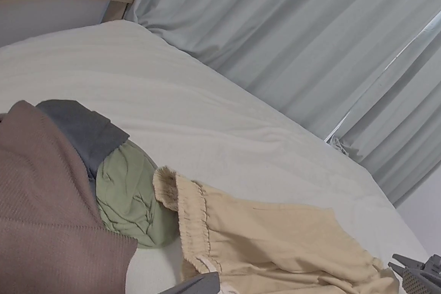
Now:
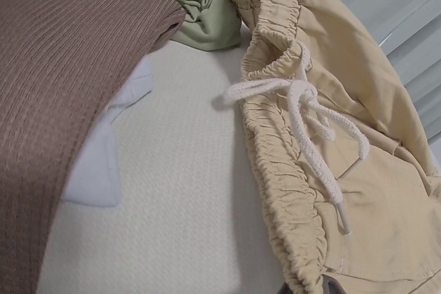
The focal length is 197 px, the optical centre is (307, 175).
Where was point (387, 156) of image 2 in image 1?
[307, 290]
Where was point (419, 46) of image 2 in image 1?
[376, 119]
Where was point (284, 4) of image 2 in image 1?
[196, 234]
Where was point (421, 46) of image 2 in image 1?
[378, 119]
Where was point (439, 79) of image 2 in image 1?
[400, 143]
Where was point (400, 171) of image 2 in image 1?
out of view
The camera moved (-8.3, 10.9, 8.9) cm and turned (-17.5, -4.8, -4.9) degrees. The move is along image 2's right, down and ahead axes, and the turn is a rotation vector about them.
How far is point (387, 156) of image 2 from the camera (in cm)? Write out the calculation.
Same point in image 1: (307, 290)
Lens distortion: too large to triangulate
Estimated depth ≈ 22.2 cm
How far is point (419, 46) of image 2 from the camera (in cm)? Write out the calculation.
Same point in image 1: (376, 119)
Lens distortion: too large to triangulate
Estimated depth ≈ 107.1 cm
